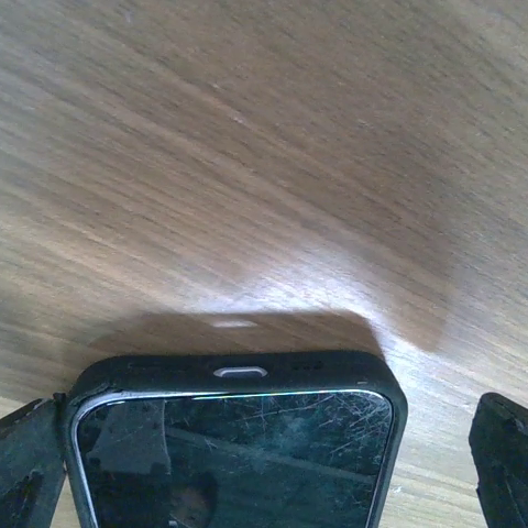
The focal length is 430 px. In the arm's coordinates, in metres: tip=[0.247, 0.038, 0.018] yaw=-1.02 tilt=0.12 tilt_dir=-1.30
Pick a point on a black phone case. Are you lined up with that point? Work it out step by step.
Black phone case: at (330, 369)
Going straight down, the gripper lands at: (267, 423)
Error right in the image: about 0.015 m
Error up in the image: about 0.012 m
Image right, in the arm's axes = (cos(yaw), sin(yaw)) = (cos(-1.02), sin(-1.02)) = (0.523, -0.852)
Image up, in the arm's axes = (-sin(yaw), cos(yaw)) = (0.852, 0.523)
Move = error right * image right + error up * image up = 0.015 * (0.523, -0.852) + 0.012 * (0.852, 0.523) = (0.018, -0.007) m
New position = tip + move = (0.247, 0.038) + (0.018, -0.007) = (0.265, 0.031) m
Distance to move = sqrt(0.018^2 + (-0.007)^2) = 0.019 m
Lined up (within 0.02 m)? 0.019 < 0.02, so yes
